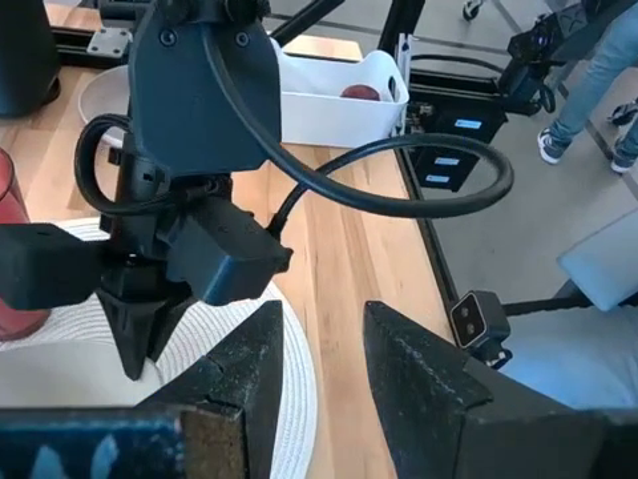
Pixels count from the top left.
camera depth of the point at 229,317: 40.8 cm
the point at 402,240 z distance from camera: 52.6 cm
distance from camera to the point at 88,238: 42.4 cm
camera-to-point at 354,218 distance: 53.2 cm
